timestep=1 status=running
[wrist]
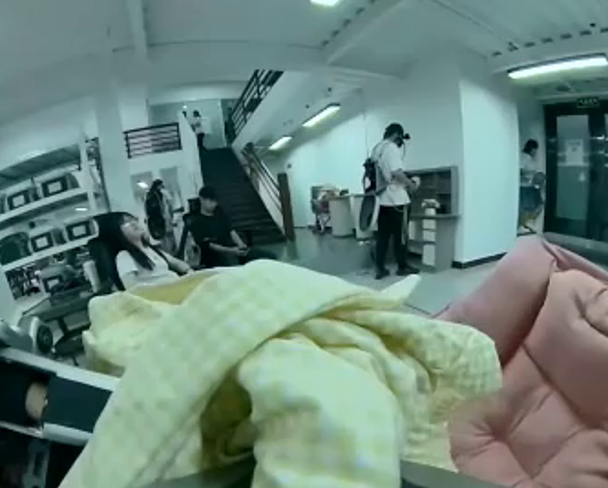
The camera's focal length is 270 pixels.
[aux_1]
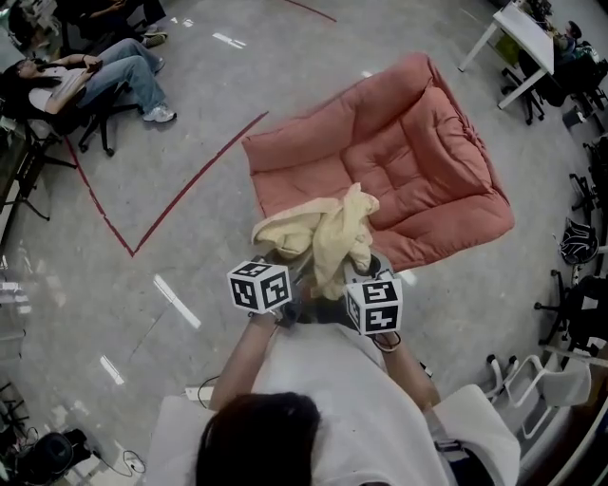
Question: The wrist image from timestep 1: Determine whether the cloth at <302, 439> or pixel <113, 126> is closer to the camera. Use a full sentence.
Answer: When the cloth at <302, 439> and pixel <113, 126> are compared by distance to the camera, the closer is the cloth at <302, 439>.

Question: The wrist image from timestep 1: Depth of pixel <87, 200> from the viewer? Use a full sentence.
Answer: Looking through the camera, pixel <87, 200> is about 2.19 m away.

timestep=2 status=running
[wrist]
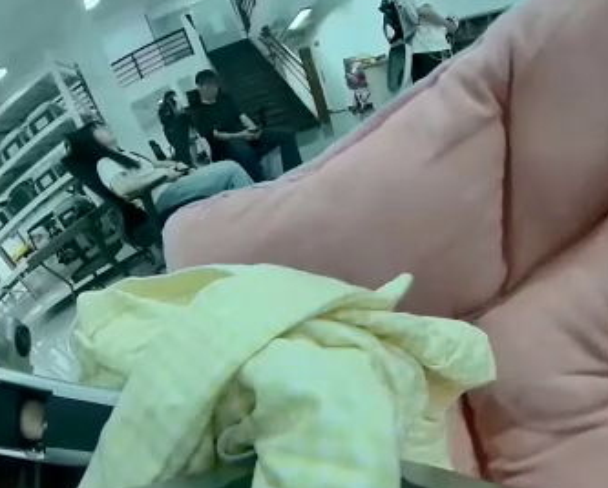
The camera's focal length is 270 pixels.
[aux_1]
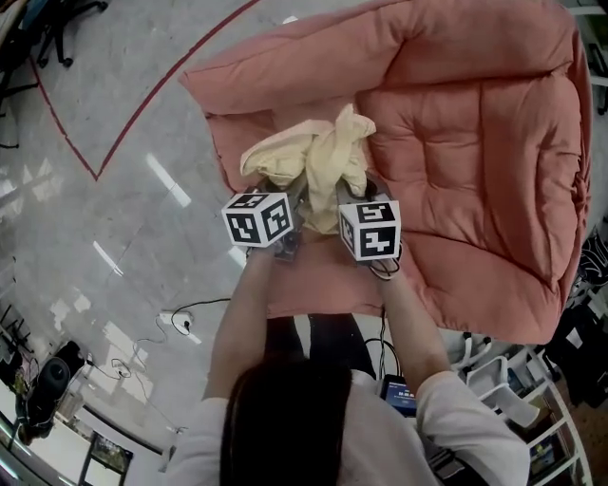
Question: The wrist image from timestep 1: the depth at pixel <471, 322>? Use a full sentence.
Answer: Pixel <471, 322> lies at roughly 0.53 m from the camera.

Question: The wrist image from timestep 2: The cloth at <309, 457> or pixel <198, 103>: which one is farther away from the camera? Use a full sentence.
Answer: Of the cloth at <309, 457> and pixel <198, 103>, the one farther from the camera is pixel <198, 103>.

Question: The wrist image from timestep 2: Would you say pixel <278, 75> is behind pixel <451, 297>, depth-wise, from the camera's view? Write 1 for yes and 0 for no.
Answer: 1

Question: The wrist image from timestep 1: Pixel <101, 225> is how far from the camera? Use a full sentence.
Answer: Pixel <101, 225> has a depth from the camera of 1.53 m.

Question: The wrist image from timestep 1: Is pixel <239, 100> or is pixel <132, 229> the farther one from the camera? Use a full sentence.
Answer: Depth comparison of pixel <239, 100> and pixel <132, 229>: the farther is pixel <239, 100>.

